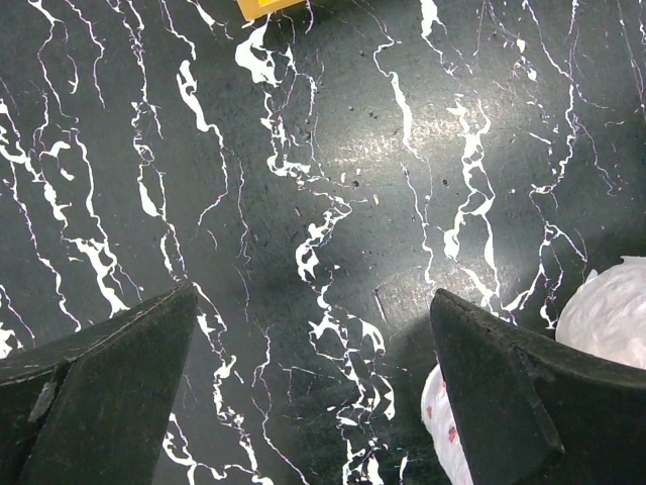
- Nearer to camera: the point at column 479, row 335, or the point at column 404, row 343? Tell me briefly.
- The point at column 479, row 335, it seems.
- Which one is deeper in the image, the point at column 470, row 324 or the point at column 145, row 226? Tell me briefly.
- The point at column 145, row 226 is further.
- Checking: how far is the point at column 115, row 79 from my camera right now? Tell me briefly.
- Estimated at 0.287 m.
